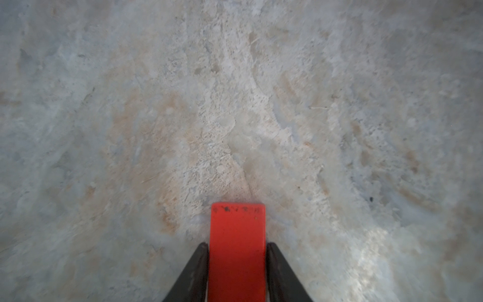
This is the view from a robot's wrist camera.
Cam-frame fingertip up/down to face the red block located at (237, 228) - up
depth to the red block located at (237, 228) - 9 cm
